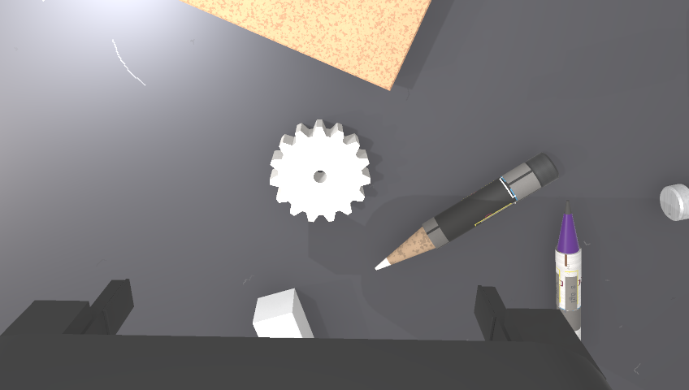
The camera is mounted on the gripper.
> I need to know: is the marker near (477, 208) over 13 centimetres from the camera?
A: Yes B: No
A
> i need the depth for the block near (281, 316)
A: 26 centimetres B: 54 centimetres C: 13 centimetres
A
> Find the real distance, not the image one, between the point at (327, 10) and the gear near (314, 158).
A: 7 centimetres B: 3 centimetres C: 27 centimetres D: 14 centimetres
A
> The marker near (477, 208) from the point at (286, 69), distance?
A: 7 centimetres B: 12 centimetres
B
